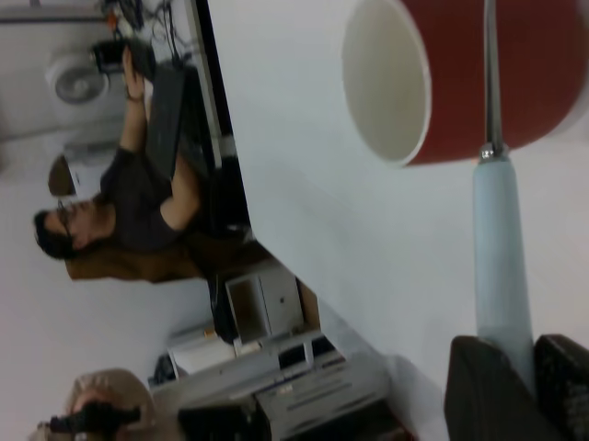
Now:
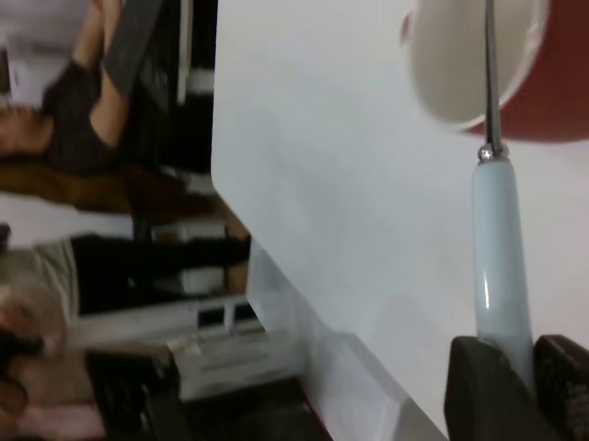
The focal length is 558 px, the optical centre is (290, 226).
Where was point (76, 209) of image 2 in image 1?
[150, 282]
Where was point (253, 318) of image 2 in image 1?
[332, 349]
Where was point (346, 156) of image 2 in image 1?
[353, 190]
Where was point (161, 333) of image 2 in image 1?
[249, 383]
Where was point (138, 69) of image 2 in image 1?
[174, 146]
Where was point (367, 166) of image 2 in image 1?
[372, 196]
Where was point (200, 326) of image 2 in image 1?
[282, 368]
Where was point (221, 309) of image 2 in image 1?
[300, 347]
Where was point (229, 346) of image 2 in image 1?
[313, 383]
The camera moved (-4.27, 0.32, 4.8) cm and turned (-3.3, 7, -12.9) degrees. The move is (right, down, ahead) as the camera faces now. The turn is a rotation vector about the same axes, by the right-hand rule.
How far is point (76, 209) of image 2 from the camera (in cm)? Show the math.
In image 1: (150, 282)
Lens distortion: small
Corrected for the turn = (150, 282) rotated by (3.3, -7, 12.9) degrees = (70, 210)
Shift in x = 70 - 76 = -6 px, too small to triangulate
Depth by eye ≈ 197.7 cm
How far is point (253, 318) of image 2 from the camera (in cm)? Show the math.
In image 1: (332, 349)
Lens distortion: small
Corrected for the turn = (332, 349) rotated by (3.3, -7, 12.9) degrees = (240, 315)
Shift in x = 240 - 253 = -13 px
Pixels from centre = 240 - 290 = -50 px
Depth = (focal length · move right - pixels from centre · move ahead) / shift = (558 · (-4.27) - (-50) · 4.8) / (-13) = (-2382.66 - (-240)) / (-13) = -2142.66 / (-13) = 164.8 cm
